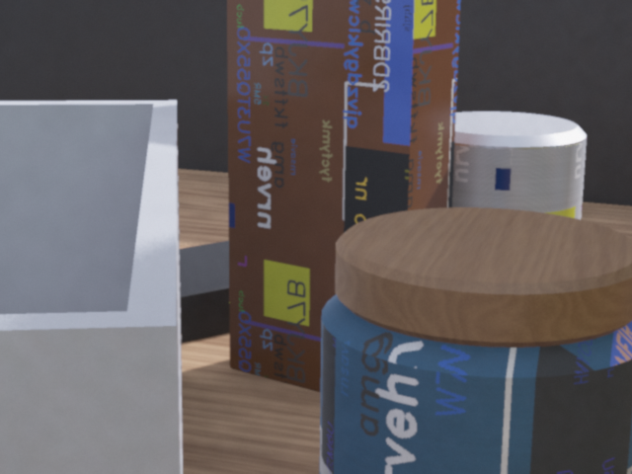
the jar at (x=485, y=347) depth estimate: 0.267 m
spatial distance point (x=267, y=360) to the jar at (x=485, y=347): 0.270 m
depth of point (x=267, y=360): 0.528 m
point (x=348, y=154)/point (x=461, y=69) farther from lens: point (x=461, y=69)
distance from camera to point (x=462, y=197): 0.509 m
